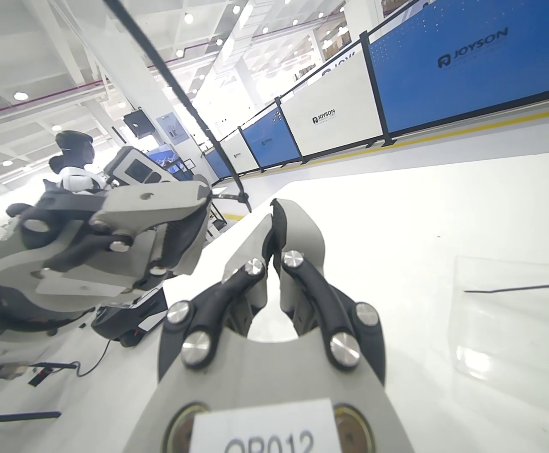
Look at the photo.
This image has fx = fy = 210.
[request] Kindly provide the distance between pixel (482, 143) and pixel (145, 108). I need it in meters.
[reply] 5.56m.
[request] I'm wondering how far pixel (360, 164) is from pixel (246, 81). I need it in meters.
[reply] 5.11m.
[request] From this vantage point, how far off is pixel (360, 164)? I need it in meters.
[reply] 2.06m.
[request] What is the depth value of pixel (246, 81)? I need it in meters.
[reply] 5.50m.
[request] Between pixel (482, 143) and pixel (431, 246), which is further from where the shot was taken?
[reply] Pixel (482, 143).
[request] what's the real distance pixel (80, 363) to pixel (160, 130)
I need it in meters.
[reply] 4.31m.
